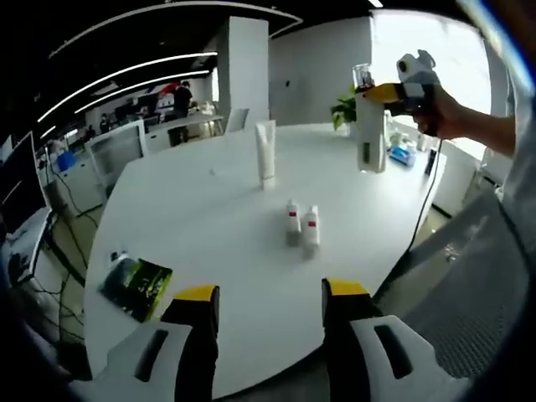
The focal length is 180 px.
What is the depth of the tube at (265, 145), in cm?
47.8
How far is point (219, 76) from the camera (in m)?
2.501
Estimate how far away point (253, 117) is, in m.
2.816
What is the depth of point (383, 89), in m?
0.161
